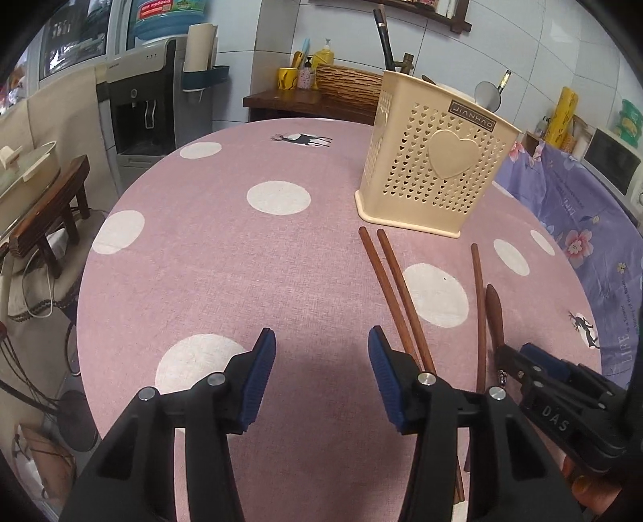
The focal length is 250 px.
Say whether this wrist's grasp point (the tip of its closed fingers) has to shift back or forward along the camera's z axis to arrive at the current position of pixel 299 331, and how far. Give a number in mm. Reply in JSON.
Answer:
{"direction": "forward", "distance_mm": 33}

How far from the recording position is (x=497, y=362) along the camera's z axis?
6.12 inches

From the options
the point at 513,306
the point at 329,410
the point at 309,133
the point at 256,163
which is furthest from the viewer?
the point at 309,133

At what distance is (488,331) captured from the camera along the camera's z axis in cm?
18.5

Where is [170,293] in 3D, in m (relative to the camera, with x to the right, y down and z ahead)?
(-0.116, 0.018, 0.163)

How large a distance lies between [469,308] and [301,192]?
220 millimetres

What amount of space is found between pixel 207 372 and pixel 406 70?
1229mm

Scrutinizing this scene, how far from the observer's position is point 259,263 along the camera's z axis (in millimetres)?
197

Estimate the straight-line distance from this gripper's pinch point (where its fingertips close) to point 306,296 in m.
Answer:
0.056

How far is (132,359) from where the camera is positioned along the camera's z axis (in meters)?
0.123

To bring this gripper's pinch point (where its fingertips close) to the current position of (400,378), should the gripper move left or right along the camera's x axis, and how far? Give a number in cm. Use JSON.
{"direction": "right", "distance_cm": 2.7}

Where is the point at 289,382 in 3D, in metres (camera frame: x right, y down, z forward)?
(-0.020, 0.069, 0.139)

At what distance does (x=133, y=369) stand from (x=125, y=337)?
2.6cm

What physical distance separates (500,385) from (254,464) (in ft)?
0.618

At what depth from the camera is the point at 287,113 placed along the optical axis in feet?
2.413

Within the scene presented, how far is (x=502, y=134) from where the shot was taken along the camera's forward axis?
6.41 inches

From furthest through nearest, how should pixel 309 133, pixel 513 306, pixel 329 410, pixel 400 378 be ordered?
1. pixel 309 133
2. pixel 513 306
3. pixel 329 410
4. pixel 400 378

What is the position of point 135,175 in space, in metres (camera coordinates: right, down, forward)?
(-0.732, -0.368, 0.708)

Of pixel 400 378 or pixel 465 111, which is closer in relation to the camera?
pixel 400 378

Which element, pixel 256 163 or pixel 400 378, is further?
pixel 256 163

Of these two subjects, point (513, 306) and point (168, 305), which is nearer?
point (168, 305)

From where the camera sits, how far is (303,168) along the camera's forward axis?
0.320 metres

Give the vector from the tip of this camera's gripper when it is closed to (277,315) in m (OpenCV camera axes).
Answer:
(-0.031, -0.003, 0.038)

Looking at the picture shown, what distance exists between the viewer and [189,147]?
1.100 feet

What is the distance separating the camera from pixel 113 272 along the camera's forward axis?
0.162 metres

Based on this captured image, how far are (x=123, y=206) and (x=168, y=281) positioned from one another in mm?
154

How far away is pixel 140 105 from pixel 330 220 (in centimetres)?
84.7
